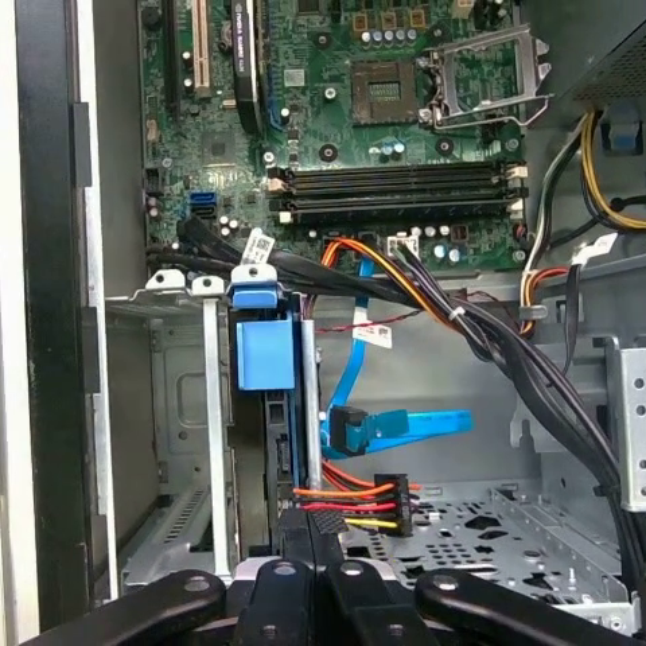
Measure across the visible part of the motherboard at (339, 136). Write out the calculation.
True span ~ 24.4 cm
Opposite edges: (144, 136), (520, 136)
Span in the image = 520 - 144 = 376 px
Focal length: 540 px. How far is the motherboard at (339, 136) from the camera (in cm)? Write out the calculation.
Depth = focal length * true span / span in the image = 540 * 24.4 / 376 = 35.0 cm
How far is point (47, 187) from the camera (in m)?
0.192
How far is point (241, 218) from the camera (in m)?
0.348
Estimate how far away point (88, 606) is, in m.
0.189
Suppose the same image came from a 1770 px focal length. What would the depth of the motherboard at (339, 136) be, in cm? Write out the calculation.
Depth = focal length * true span / span in the image = 1770 * 24.4 / 376 = 114.9 cm
